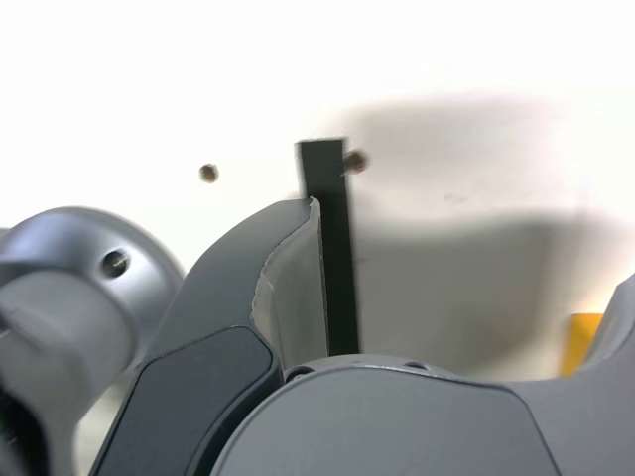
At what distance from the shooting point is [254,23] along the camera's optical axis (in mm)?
142

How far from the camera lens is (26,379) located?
0.132m

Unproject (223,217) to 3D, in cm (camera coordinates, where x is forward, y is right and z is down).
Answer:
(17.7, -4.1, -1.0)

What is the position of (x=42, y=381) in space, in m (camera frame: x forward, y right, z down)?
(0.137, -0.097, 0.051)

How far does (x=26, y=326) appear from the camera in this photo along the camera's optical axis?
0.470ft

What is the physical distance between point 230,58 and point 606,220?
0.530 ft

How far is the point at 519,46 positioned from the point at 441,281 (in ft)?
0.317

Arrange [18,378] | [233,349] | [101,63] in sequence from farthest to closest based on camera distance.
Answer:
1. [101,63]
2. [18,378]
3. [233,349]

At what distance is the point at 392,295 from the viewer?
181mm

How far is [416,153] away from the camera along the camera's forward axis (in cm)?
15.3

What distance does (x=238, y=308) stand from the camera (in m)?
0.080

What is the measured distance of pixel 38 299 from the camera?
157 mm

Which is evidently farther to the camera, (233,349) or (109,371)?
(109,371)

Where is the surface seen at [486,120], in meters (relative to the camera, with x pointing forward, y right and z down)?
(0.144, 0.064, -0.044)

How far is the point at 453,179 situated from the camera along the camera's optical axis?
0.155 meters

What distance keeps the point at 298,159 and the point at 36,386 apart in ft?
0.417

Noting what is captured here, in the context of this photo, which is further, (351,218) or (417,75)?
(351,218)

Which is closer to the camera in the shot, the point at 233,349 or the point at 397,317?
the point at 233,349

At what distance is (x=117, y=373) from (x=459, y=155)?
178mm

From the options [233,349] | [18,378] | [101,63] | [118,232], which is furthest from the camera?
[118,232]

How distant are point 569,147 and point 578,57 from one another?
3.1 centimetres

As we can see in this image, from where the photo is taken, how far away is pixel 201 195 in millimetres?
174

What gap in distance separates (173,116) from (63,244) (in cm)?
8.0
